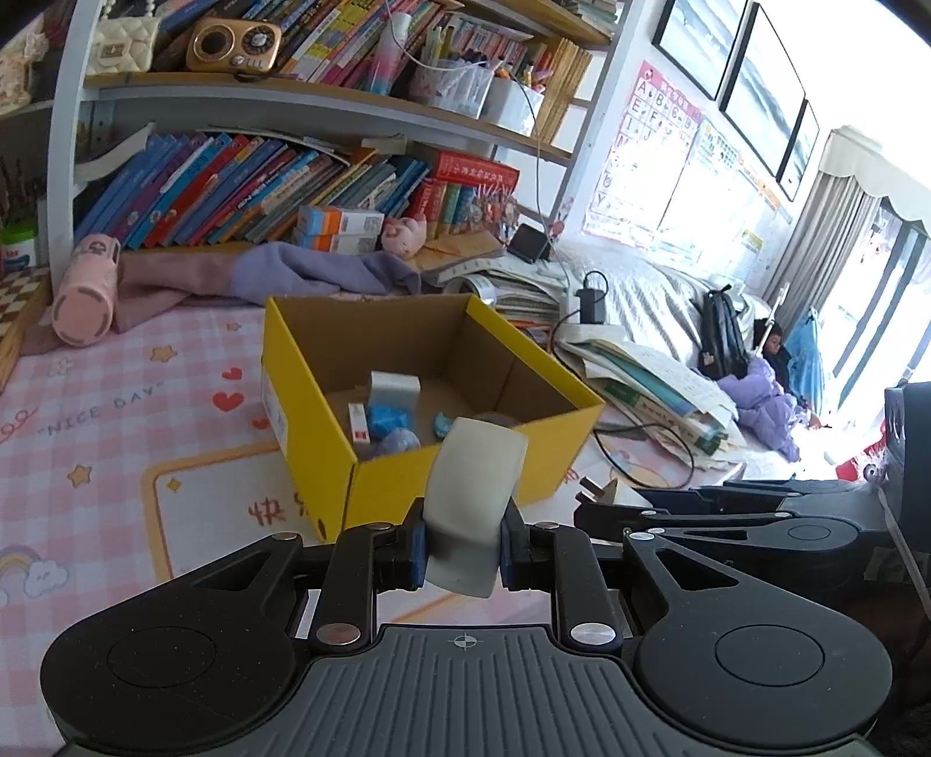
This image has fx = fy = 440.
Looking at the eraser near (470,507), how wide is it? 2.2 centimetres
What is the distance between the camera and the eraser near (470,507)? 11.4 centimetres
